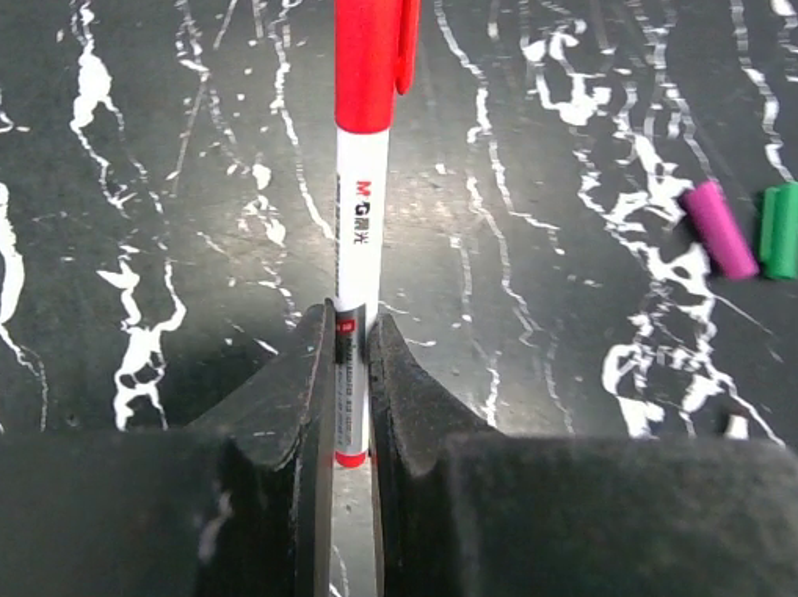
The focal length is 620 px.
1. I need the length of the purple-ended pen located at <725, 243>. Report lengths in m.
0.041 m.
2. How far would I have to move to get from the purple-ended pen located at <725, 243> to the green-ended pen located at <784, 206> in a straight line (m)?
About 0.036 m.
